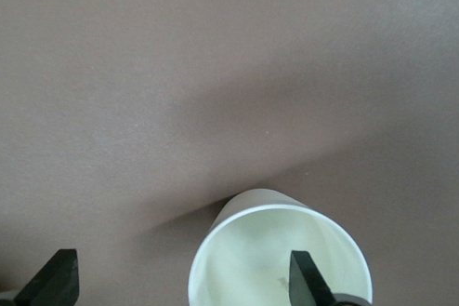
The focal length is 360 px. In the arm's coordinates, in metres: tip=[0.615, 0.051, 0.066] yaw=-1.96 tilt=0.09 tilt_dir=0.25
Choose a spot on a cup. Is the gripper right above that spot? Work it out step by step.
Cup: pixel (239, 302)
Where the gripper would land: (196, 228)
Gap right in the picture ~ 0.026 m
Gap up in the picture ~ -0.031 m
Picture right, in the arm's axes = (cos(yaw), sin(yaw)) = (cos(-1.96), sin(-1.96)) = (-0.379, -0.925)
Picture up, in the arm's axes = (-sin(yaw), cos(yaw)) = (0.925, -0.379)
Move = gap right * picture right + gap up * picture up = 0.026 * (-0.379, -0.925) + (-0.031) * (0.925, -0.379) = (-0.039, -0.012) m
Goal = tip + move = (0.615, 0.051) + (-0.039, -0.012) = (0.576, 0.039) m
Length of the move = sqrt((-0.039)**2 + (-0.012)**2) = 0.041 m
Lined up (within 0.02 m)? 0.041 >= 0.02, so no
